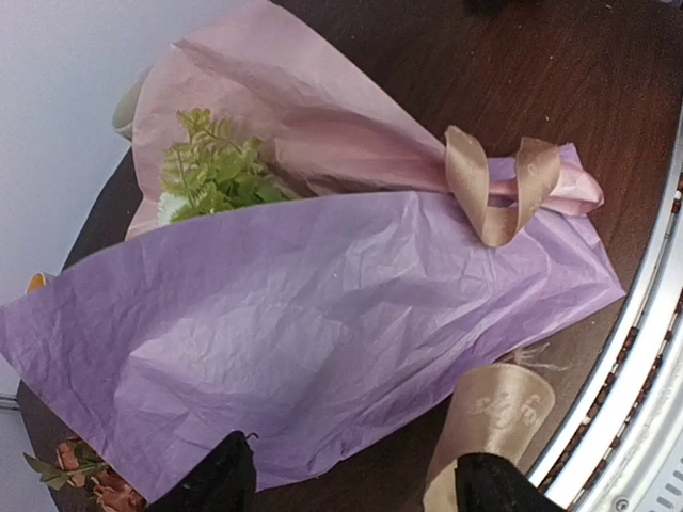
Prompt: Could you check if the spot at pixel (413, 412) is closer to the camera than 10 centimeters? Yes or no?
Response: No.

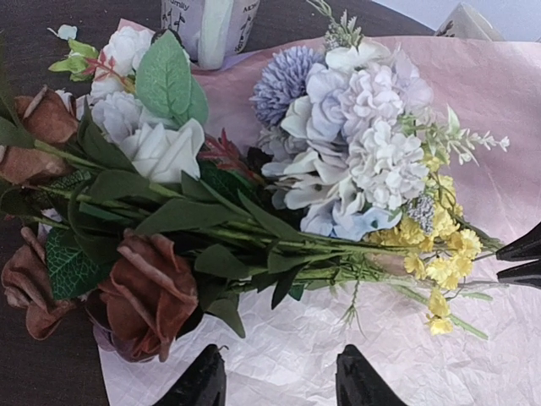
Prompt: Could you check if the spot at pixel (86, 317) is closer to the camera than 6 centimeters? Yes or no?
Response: No.

